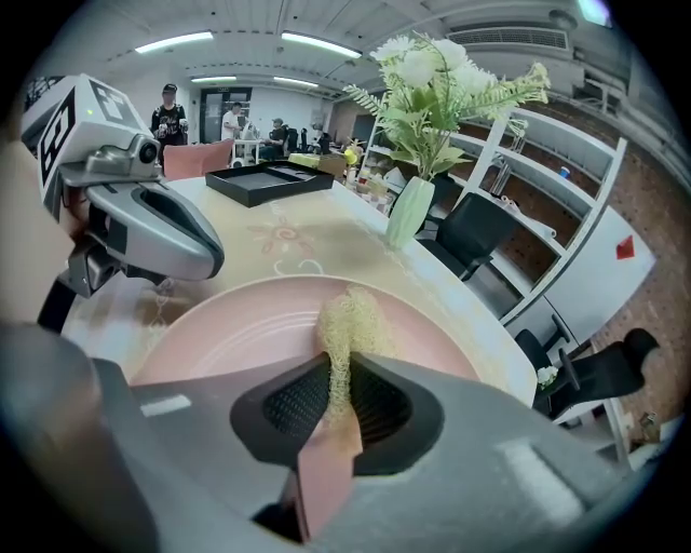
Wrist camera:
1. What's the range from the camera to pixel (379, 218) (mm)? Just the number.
383
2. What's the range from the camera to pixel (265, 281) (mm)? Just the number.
125
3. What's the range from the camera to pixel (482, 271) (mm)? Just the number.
1516
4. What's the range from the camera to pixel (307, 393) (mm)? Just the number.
72
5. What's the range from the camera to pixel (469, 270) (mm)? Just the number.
830
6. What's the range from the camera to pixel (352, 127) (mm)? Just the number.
3131
